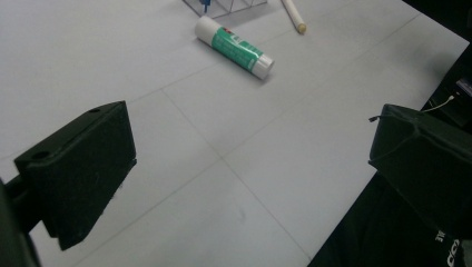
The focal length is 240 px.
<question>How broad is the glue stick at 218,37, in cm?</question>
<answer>2 cm</answer>
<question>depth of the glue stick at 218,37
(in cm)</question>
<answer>27 cm</answer>
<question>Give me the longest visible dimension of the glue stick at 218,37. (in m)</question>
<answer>0.10 m</answer>
